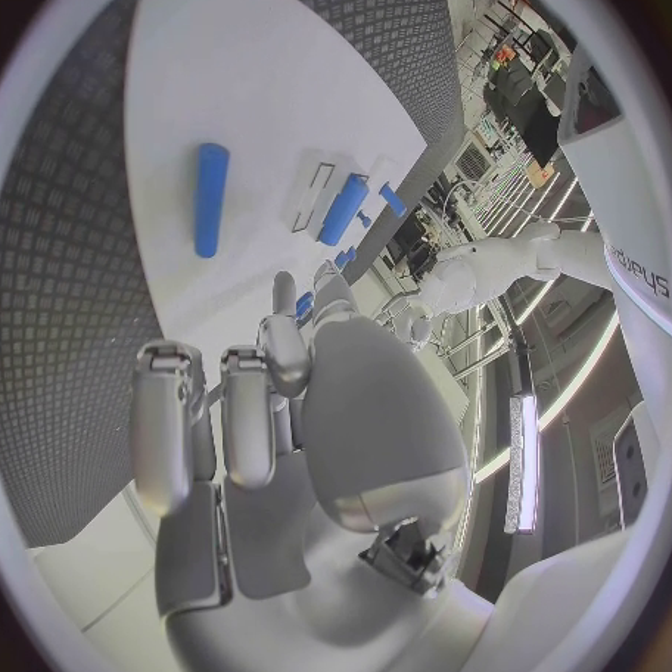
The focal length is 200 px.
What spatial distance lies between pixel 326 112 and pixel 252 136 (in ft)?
0.182

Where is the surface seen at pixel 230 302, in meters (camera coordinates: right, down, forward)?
(-0.108, -0.027, 0.185)

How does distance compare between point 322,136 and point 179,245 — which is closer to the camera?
point 179,245

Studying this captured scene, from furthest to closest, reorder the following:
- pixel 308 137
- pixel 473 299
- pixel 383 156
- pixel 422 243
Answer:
pixel 422 243 > pixel 473 299 > pixel 383 156 > pixel 308 137

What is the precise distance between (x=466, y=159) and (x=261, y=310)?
9.060ft

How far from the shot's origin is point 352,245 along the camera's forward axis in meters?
0.365

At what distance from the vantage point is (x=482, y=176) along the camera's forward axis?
1.666 meters

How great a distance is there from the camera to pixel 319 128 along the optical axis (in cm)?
10.8

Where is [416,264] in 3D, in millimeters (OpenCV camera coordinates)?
(790, -555, 1818)

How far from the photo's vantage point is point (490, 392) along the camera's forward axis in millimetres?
2115

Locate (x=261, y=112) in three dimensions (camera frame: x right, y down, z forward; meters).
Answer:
(-0.037, -0.093, 0.073)

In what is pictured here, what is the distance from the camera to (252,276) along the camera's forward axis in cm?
18.4

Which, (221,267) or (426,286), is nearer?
(221,267)

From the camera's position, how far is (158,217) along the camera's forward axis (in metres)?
0.069

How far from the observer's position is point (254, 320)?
264 millimetres

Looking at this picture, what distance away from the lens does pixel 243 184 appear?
3.96 inches

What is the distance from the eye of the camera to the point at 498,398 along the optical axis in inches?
78.67

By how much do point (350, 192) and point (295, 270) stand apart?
0.404ft

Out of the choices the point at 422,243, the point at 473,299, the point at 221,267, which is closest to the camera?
the point at 221,267

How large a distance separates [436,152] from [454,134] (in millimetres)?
80

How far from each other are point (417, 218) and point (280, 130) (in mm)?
1934

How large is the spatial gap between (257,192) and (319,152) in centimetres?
5.5
